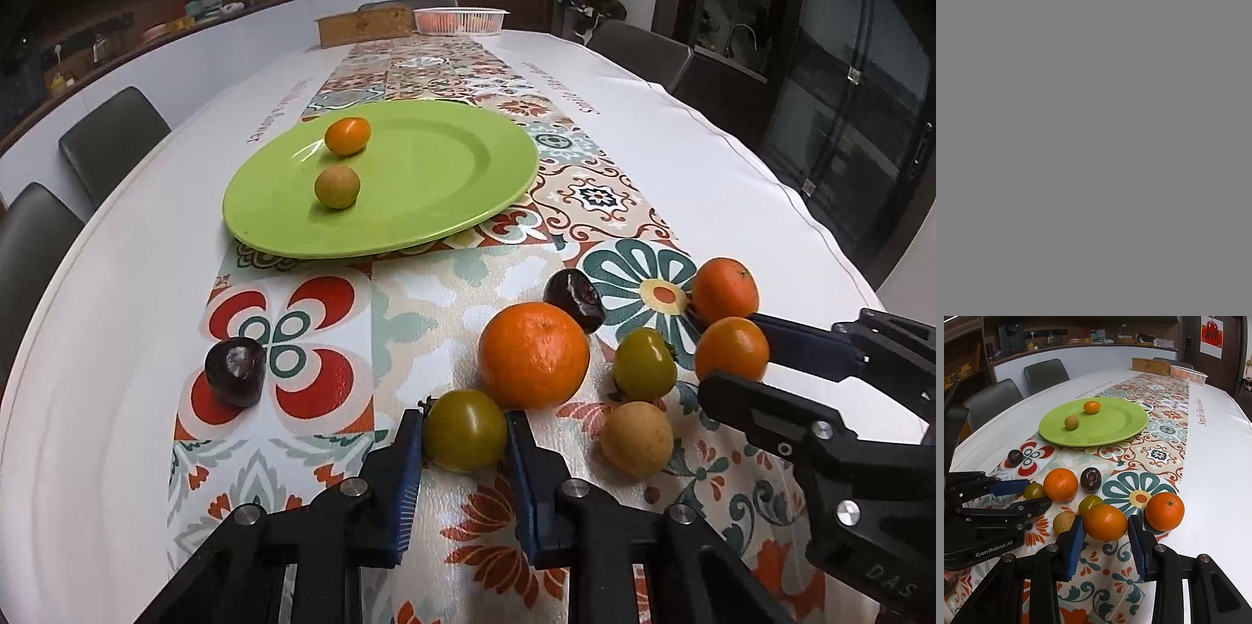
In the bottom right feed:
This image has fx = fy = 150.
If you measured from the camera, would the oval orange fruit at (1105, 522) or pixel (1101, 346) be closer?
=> oval orange fruit at (1105, 522)
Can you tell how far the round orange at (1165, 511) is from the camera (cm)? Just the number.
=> 12.7
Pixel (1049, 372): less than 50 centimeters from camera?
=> nope
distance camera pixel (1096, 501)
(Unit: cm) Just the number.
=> 14.9
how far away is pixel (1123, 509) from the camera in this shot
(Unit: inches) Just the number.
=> 6.5
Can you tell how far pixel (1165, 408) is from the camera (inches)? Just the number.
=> 14.2
